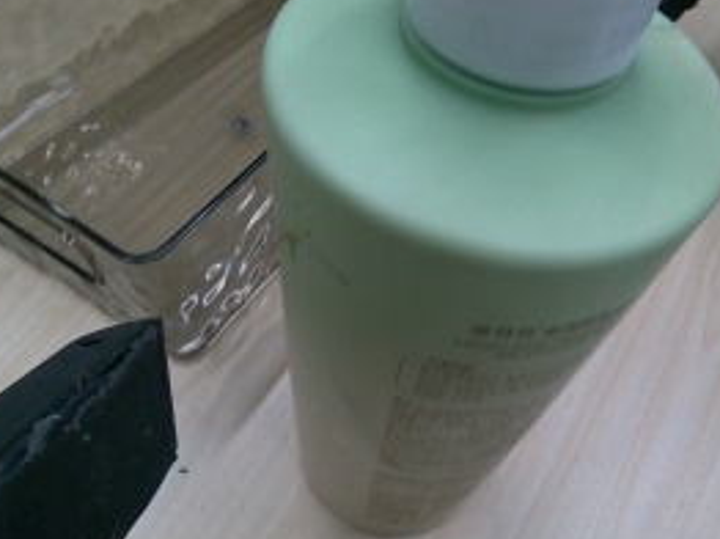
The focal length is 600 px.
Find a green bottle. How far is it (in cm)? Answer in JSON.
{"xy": [487, 254], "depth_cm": 8.6}
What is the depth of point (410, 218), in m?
0.09
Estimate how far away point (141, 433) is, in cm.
8.0
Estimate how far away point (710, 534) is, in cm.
24.5
